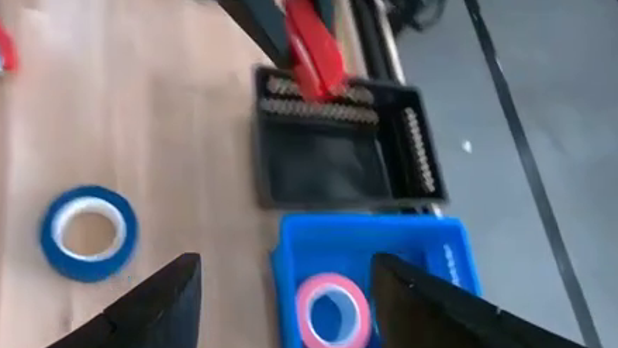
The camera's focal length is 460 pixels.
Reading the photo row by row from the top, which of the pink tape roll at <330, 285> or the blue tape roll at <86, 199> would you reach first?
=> the blue tape roll
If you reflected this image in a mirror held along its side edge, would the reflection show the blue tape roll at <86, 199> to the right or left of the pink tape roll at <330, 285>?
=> right
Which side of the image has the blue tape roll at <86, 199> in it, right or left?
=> left
